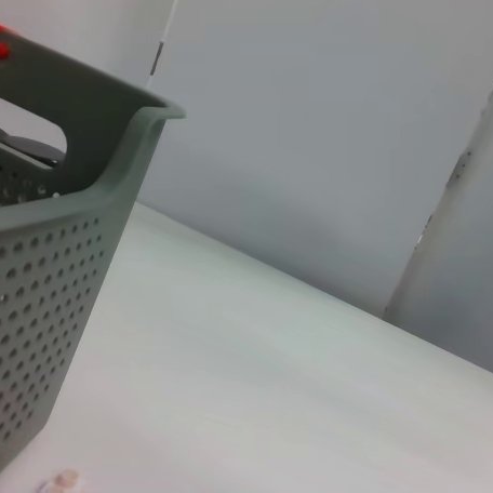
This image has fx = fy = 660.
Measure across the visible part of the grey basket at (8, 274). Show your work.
Actual span ≈ 20.5 cm
Opposite edges: (38, 45), (38, 431)
Span in the image = 431 - 45 = 386 px
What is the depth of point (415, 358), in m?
0.698
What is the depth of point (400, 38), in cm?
75.8
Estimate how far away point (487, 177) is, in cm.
76.9
